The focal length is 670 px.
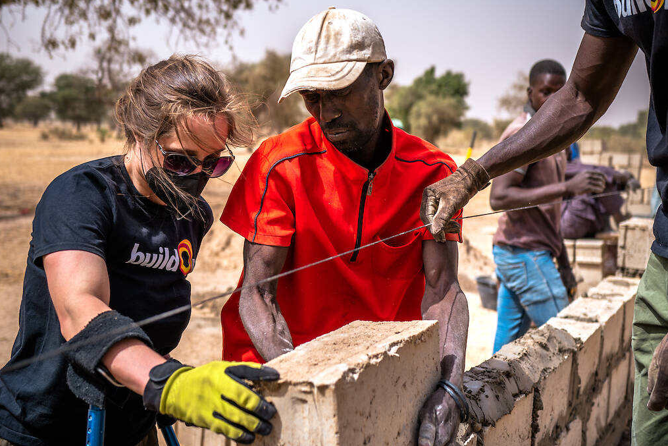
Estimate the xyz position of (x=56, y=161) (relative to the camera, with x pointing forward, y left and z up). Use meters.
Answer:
(29.34, 11.80, 2.59)

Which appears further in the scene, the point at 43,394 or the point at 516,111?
the point at 516,111

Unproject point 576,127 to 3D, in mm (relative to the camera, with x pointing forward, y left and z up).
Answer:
(2217, -794, 311)

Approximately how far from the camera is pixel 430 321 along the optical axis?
1896 mm

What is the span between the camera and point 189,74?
2131 millimetres

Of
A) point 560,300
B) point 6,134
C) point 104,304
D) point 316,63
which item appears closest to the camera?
point 104,304

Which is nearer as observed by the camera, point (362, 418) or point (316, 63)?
point (362, 418)

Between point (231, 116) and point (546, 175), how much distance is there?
8.99ft

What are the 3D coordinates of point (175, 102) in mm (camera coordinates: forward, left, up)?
(2054, 471, 355)

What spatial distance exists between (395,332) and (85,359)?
0.77 metres

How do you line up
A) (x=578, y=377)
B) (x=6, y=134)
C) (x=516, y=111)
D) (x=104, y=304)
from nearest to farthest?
(x=104, y=304) → (x=578, y=377) → (x=516, y=111) → (x=6, y=134)

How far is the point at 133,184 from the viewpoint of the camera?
2.09 metres

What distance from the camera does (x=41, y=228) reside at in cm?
187

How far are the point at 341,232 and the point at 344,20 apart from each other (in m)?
0.69

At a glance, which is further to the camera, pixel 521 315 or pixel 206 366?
pixel 521 315

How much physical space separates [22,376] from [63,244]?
0.48 m

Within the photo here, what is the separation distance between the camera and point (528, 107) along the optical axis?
4669 millimetres

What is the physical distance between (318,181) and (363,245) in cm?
27

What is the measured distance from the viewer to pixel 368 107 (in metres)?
2.28

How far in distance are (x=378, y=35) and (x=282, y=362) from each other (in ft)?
3.96

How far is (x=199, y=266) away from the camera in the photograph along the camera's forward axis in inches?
390

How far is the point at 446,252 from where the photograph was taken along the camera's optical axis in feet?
7.88

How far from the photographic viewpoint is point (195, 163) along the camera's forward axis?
2.11m
